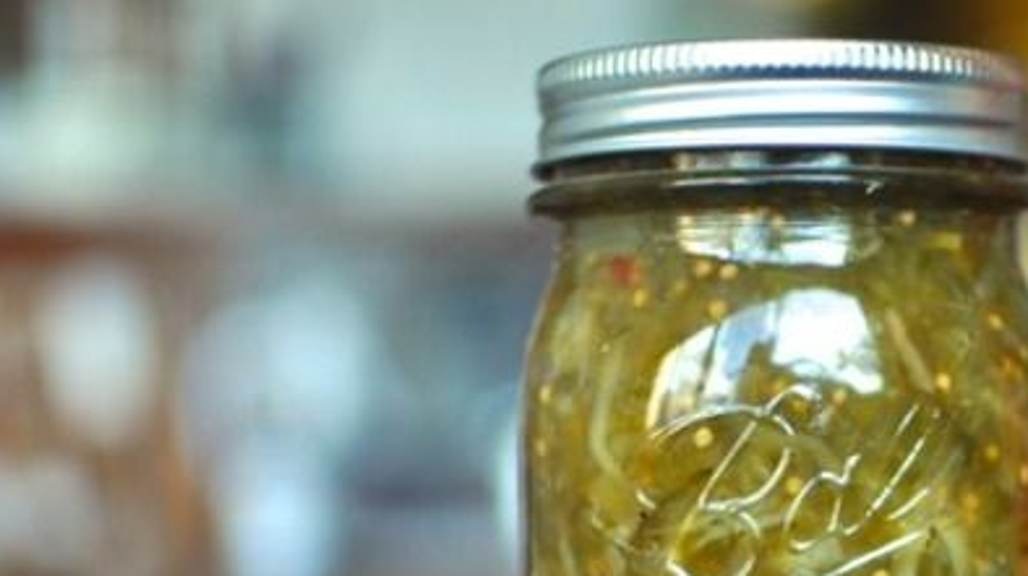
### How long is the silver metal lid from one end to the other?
It measures roughly 8.5 cm.

